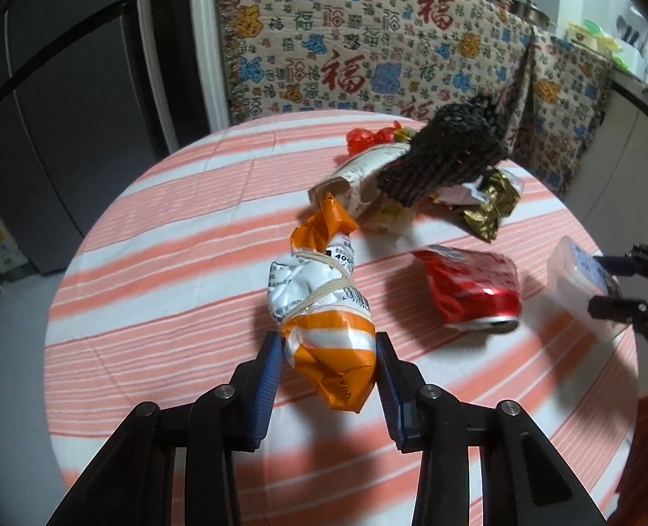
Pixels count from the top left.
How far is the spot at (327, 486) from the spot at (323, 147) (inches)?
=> Close to 13.2 inches.
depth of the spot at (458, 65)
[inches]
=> About 22.8 inches.
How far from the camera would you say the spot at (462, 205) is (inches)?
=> That's 9.2 inches.
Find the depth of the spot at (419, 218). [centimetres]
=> Around 24.9 centimetres.
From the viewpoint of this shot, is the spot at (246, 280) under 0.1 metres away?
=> no
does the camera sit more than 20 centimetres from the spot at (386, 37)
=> yes
